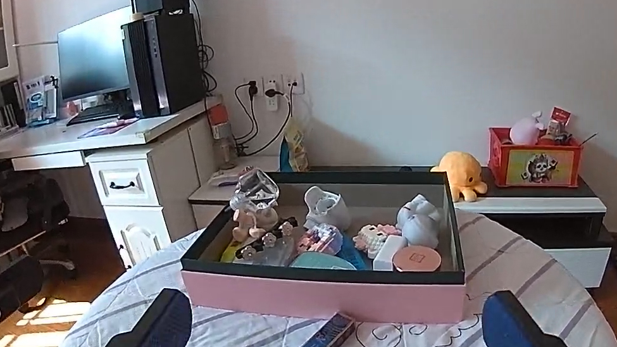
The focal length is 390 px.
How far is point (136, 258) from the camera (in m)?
1.316
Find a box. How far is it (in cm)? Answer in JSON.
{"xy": [395, 297], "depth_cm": 33.3}
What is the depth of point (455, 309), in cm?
32.7
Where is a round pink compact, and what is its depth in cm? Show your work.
Position in the image: (409, 259)
Edges: (393, 258), (440, 259)
Apparent size = √((440 − 393)² + (259 − 258)²) = 47 px
Real size ≈ 4.3 cm
Distance = focal length × real size ÷ apparent size = 390 × 4.3 ÷ 47 = 35.7 cm
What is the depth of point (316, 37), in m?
1.403
